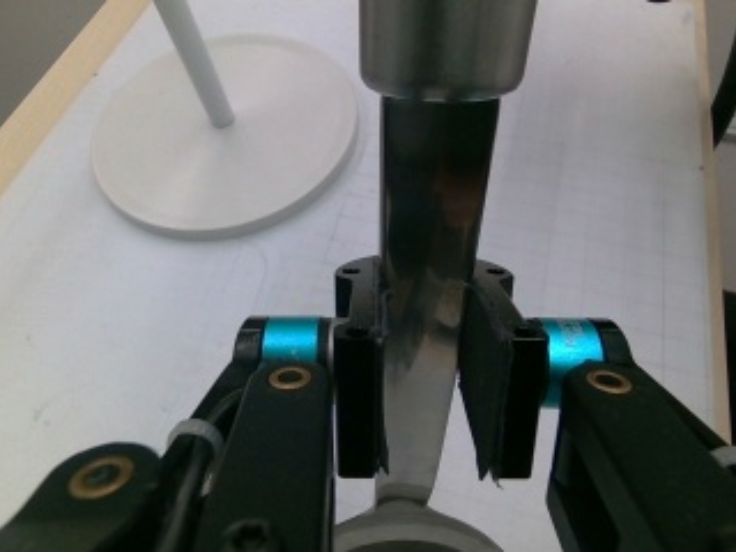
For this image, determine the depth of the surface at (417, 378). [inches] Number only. 4.6
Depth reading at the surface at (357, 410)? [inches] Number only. 3.1
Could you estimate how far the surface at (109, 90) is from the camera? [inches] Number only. 17.1
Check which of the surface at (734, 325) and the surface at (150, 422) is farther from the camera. surface at (734, 325)
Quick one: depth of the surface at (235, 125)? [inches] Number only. 15.2
